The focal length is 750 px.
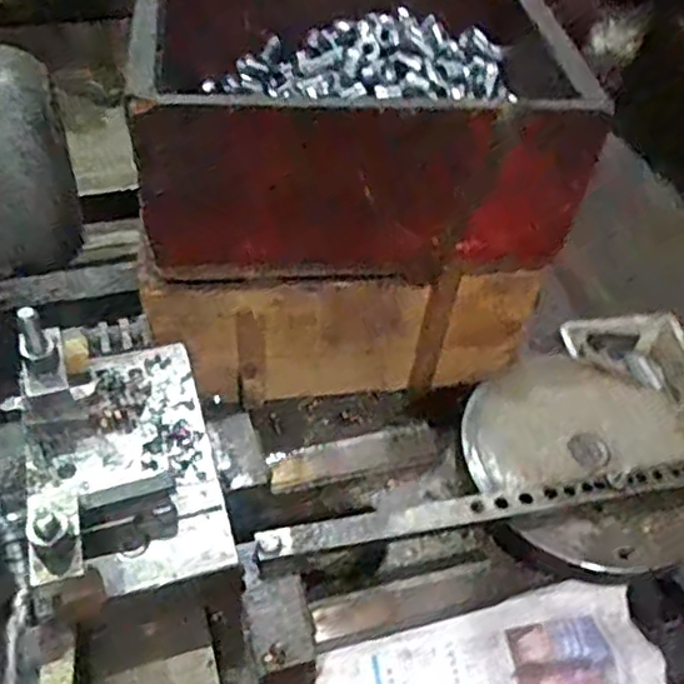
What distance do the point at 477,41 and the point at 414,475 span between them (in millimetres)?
402

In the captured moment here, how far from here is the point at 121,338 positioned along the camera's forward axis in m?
0.562

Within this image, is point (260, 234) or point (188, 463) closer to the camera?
point (188, 463)

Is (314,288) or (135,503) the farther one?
(314,288)

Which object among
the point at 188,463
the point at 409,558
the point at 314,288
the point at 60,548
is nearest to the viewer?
the point at 60,548

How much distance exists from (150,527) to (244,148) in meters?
0.271

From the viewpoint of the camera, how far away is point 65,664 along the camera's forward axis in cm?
39.4

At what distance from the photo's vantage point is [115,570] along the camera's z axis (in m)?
0.416

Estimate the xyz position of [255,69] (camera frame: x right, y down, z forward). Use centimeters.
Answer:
(-7.9, -24.9, 69.8)

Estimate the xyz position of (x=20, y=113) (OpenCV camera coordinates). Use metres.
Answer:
(-0.253, -0.180, 0.594)

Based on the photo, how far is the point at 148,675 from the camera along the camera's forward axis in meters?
0.410

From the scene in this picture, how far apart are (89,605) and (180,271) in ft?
0.949

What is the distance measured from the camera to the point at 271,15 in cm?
71.1

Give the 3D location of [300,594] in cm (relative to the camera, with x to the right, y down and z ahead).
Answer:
(-2.7, 16.3, 47.5)

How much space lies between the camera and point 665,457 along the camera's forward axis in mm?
561

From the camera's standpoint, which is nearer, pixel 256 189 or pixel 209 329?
pixel 256 189

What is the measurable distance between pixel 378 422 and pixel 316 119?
12.55 inches

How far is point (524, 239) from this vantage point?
635 mm

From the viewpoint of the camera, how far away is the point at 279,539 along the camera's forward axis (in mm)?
478

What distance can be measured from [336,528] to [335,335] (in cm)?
22.9

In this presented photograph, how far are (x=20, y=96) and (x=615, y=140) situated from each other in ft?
7.669

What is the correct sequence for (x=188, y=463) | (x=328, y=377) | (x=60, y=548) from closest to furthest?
(x=60, y=548) → (x=188, y=463) → (x=328, y=377)

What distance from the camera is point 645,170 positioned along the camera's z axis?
2528mm
